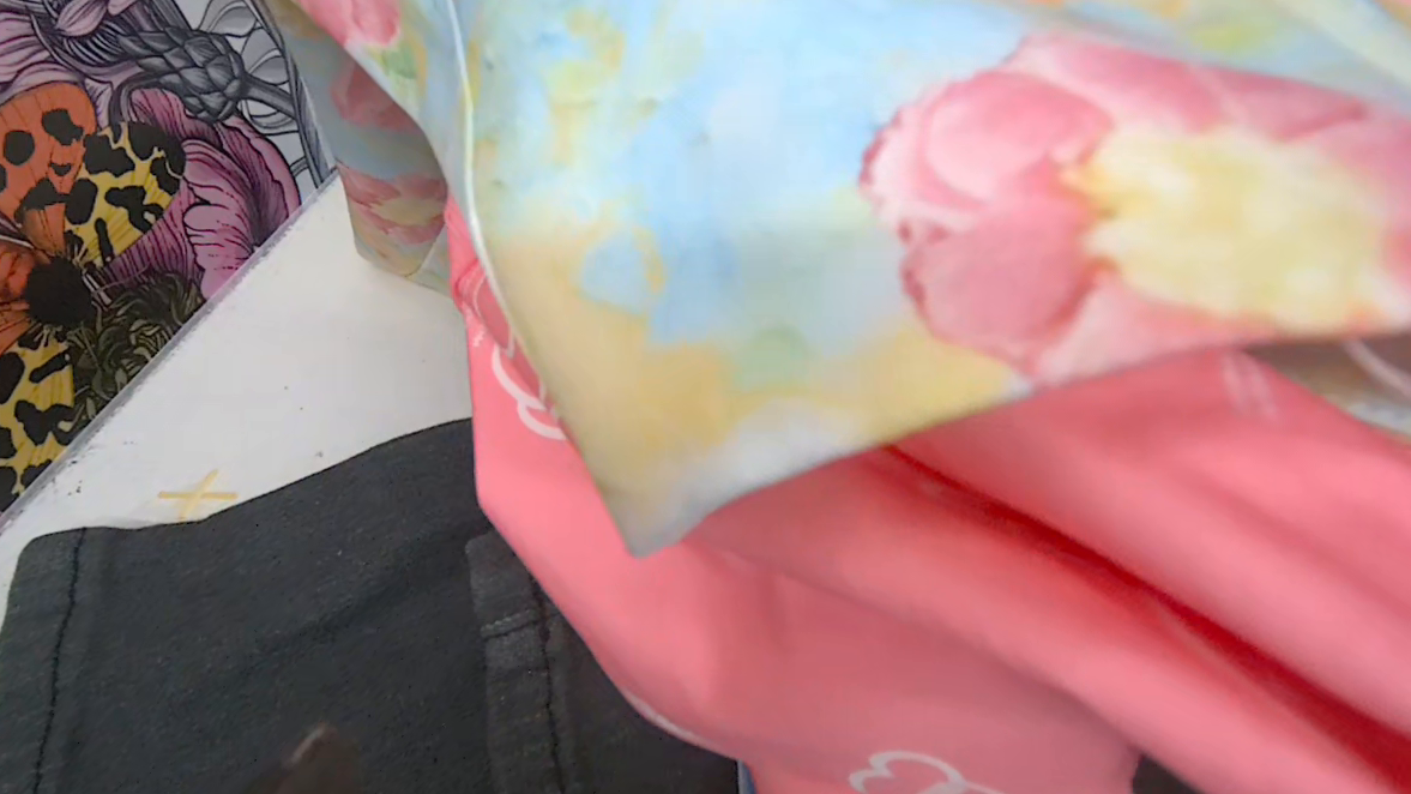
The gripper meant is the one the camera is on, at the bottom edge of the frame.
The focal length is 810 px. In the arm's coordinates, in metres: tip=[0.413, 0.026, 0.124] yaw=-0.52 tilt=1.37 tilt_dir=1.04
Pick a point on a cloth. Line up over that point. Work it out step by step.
Cloth: pixel (254, 623)
Spot straight below the gripper: (746, 789)
Gap right in the picture ~ -0.126 m
Gap up in the picture ~ 0.081 m
Picture right, in the arm's axes = (cos(yaw), sin(yaw)) = (cos(-0.52), sin(-0.52)) = (0.868, -0.497)
Picture up, in the arm's axes = (-sin(yaw), cos(yaw)) = (0.497, 0.868)
Move = gap right * picture right + gap up * picture up = -0.126 * (0.868, -0.497) + 0.081 * (0.497, 0.868) = (-0.069, 0.133) m
New position = tip + move = (0.413, 0.026) + (-0.069, 0.133) = (0.344, 0.159) m
Length of the move = sqrt((-0.069)**2 + 0.133**2) = 0.150 m
Already lined up (within 0.02 m)? 0.150 >= 0.02, so no
